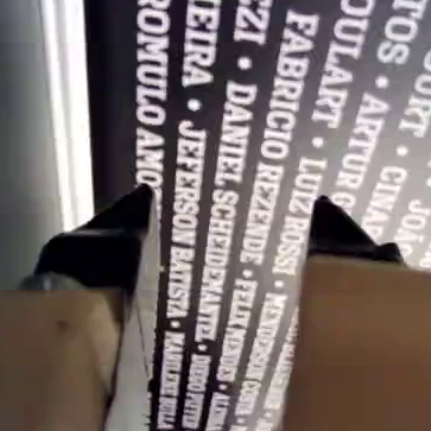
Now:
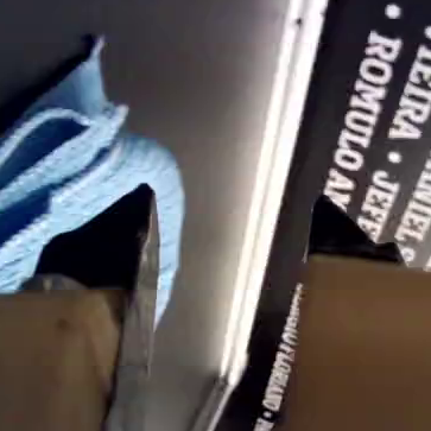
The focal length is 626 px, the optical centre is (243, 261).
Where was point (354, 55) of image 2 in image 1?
[129, 9]
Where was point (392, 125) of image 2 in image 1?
[183, 73]
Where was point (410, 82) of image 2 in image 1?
[188, 27]
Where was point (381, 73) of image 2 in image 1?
[159, 22]
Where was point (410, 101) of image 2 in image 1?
[193, 46]
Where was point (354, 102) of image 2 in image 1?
[141, 56]
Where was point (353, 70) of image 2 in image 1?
[131, 24]
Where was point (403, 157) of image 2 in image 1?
[202, 103]
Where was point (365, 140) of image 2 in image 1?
[161, 93]
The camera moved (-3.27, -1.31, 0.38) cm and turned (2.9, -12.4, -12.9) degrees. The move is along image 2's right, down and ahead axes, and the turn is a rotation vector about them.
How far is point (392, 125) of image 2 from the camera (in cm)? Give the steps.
Match in image 1: (183, 73)
Lens distortion: small
Corrected for the turn = (183, 73) rotated by (-2.9, 12.4, 12.9) degrees = (358, 112)
Parallax in x = 358 - 392 = -34 px
Pixels from centre = 358 - 243 = 115 px
Depth = (focal length * move right - pixels from centre * move ahead) / parallax = (626 * (-3.27) - 115 * 0.38) / (-34) = (-2047.02 - 43.7) / (-34) = -2090.72 / (-34) = 61.5 cm
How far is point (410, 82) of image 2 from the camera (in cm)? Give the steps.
Match in image 1: (188, 27)
Lens distortion: small
Corrected for the turn = (188, 27) rotated by (-2.9, 12.4, 12.9) degrees = (373, 68)
Parallax in x = 373 - 410 = -37 px
Pixels from centre = 373 - 243 = 130 px
Depth = (focal length * move right - pixels from centre * move ahead) / parallax = (626 * (-3.27) - 130 * 0.38) / (-37) = (-2047.02 - 49.4) / (-37) = -2096.42 / (-37) = 56.7 cm
